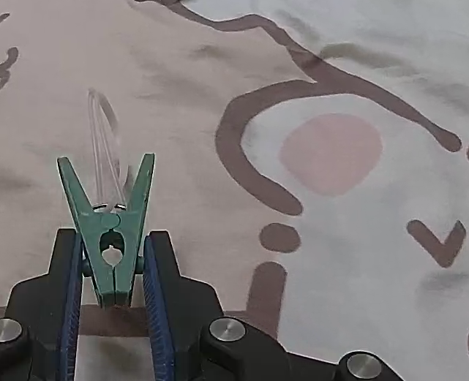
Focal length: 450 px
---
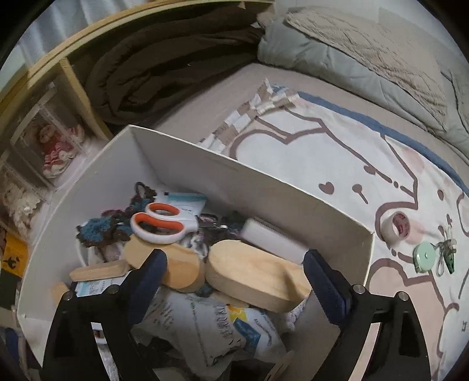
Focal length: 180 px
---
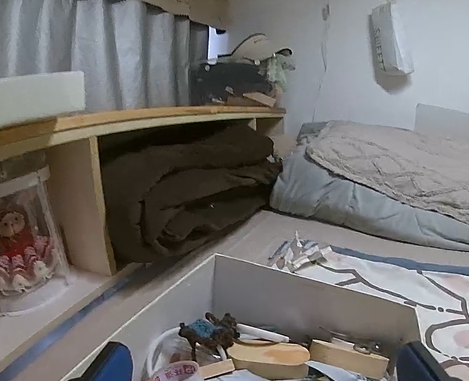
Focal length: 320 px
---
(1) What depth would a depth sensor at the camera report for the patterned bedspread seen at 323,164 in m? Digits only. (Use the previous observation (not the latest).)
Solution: 0.268
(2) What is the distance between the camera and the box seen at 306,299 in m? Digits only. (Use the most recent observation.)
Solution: 0.359
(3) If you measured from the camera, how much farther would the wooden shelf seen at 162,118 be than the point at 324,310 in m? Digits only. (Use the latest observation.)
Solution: 0.270
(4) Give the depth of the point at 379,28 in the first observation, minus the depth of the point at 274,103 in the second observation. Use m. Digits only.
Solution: -0.076
